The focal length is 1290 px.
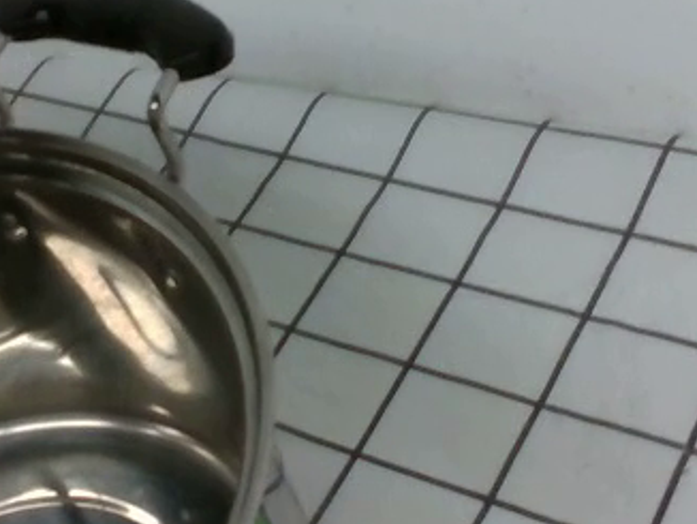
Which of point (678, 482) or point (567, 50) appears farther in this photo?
point (567, 50)

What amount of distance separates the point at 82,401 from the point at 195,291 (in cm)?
10.2

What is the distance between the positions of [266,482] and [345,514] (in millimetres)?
151

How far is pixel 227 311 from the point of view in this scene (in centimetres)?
31.7

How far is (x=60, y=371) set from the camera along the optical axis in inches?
16.32

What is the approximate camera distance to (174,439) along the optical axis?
1.373 ft

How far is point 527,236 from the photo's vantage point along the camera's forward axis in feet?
1.594

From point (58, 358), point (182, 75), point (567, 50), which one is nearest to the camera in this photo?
point (182, 75)

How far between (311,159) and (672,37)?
5.85 inches

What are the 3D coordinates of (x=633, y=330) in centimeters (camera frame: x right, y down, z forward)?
(9.7, 2.4, 44.9)

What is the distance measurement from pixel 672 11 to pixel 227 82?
203 mm

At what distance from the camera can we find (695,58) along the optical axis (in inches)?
18.53

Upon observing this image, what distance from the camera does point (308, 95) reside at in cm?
56.2

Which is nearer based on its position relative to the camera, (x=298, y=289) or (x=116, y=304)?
(x=116, y=304)

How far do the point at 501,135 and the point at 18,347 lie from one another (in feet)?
0.707

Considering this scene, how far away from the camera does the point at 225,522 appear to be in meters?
0.405

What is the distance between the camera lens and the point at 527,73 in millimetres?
508

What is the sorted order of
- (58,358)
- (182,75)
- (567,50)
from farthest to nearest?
(567,50), (58,358), (182,75)

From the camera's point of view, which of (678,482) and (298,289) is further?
(298,289)

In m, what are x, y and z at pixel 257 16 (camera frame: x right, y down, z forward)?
(-0.037, -0.100, 0.537)

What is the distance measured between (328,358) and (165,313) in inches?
4.12

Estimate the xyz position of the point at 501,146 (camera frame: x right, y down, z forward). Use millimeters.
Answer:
(60, -45, 519)

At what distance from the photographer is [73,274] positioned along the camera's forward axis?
0.386 m
